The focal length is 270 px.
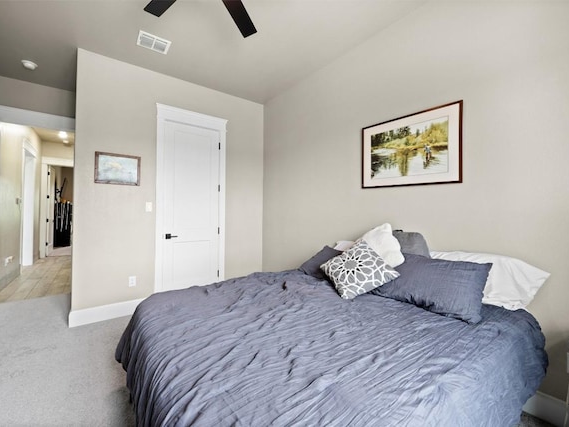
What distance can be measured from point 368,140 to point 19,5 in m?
3.15

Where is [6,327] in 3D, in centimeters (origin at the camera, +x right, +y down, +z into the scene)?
(-277, 113, 259)

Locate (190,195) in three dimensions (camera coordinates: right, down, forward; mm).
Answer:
(-1224, -233, 3483)

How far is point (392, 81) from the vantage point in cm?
249

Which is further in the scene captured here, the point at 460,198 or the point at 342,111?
the point at 342,111

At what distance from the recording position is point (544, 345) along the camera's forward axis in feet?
5.38

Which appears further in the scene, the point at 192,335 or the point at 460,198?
the point at 460,198

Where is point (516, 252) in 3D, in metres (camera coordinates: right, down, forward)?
(1.45, 0.25, 1.81)

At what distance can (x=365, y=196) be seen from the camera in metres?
2.71

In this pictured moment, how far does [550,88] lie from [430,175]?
79 cm

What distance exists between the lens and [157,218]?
3207 millimetres

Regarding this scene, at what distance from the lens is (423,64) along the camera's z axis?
7.47ft

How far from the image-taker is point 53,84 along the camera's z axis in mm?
3364

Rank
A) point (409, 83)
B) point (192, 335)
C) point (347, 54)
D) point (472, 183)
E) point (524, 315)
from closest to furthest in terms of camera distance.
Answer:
1. point (192, 335)
2. point (524, 315)
3. point (472, 183)
4. point (409, 83)
5. point (347, 54)

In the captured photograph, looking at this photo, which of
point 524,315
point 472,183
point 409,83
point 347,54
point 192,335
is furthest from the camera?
point 347,54

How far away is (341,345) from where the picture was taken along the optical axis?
117cm

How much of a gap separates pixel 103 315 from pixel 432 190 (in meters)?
3.41

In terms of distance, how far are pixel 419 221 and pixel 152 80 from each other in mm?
3253

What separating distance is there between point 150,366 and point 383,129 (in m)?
2.46

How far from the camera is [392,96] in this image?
2493mm

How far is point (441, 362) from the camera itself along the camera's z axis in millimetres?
1069

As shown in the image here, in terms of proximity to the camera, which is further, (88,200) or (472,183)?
(88,200)

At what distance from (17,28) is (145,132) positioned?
132 centimetres
